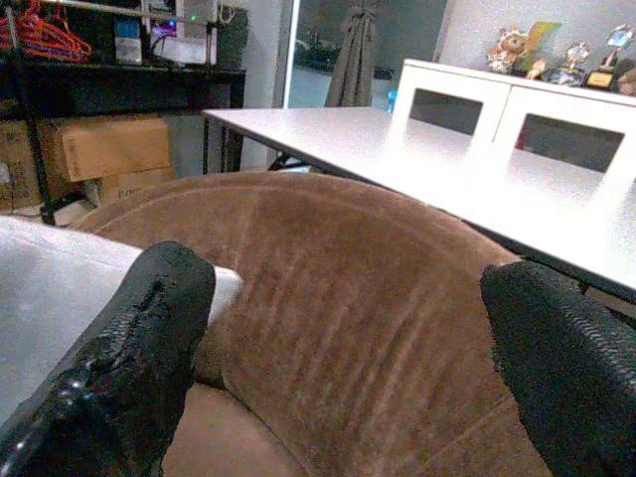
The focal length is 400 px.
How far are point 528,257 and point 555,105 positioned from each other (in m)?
0.691

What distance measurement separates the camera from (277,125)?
94.5 centimetres

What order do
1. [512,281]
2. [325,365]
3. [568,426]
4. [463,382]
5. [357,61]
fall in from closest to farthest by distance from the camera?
[568,426]
[512,281]
[463,382]
[325,365]
[357,61]

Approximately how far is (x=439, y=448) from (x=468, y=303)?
0.150 meters

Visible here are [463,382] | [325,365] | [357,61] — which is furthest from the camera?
[357,61]

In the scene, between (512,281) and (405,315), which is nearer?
(512,281)

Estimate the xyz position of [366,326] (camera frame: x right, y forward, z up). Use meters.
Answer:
(0.059, 0.498, -0.112)

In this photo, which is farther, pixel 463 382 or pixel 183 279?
pixel 463 382

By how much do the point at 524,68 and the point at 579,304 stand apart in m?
1.489

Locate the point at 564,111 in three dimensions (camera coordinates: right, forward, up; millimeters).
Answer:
(621, 1010, 311)

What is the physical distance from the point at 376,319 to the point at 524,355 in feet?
1.383

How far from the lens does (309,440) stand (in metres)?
0.536

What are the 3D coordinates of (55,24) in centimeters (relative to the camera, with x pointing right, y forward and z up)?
(-92.8, 142.3, 74.6)

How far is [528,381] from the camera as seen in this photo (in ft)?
0.259

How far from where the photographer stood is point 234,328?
61.8cm

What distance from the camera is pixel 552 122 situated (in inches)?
40.75

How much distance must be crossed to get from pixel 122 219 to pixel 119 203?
43mm

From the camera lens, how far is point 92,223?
2.047 ft

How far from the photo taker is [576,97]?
98.6 centimetres

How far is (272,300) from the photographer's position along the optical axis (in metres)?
0.582

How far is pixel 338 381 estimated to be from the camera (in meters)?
0.507

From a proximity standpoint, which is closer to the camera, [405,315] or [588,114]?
[405,315]

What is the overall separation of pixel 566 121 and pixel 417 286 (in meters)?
0.813
